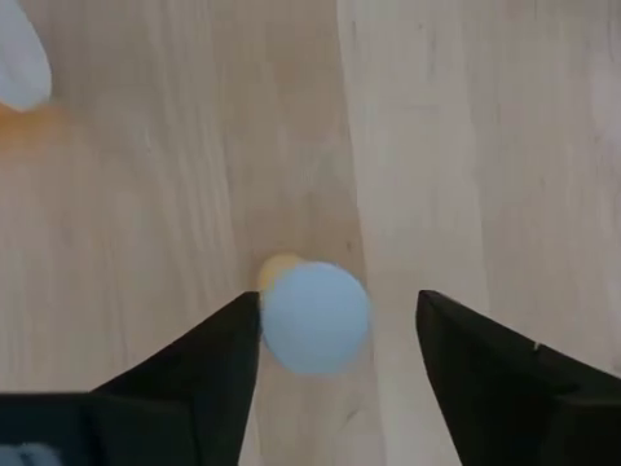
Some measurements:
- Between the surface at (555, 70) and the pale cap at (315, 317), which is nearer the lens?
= pale cap at (315, 317)
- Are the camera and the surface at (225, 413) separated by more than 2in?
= yep
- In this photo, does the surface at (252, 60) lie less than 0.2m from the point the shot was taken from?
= yep
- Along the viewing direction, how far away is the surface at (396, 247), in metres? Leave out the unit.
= 0.160
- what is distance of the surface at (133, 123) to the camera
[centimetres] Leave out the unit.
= 15.2
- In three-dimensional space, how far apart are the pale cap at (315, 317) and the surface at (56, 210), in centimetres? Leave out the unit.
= 11.3
